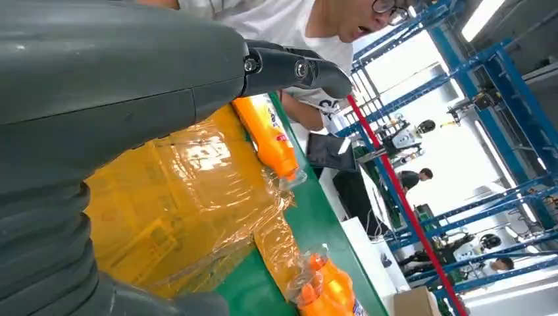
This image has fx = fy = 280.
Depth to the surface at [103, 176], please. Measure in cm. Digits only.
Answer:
26.7
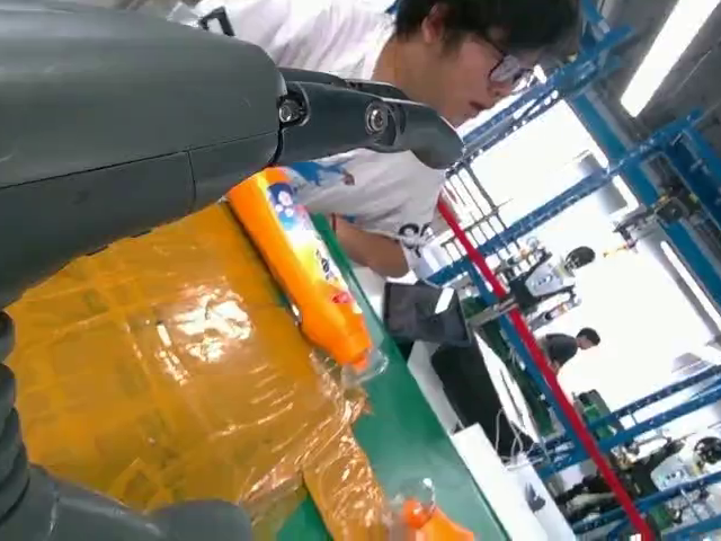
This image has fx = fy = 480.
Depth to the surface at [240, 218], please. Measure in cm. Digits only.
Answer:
55.9
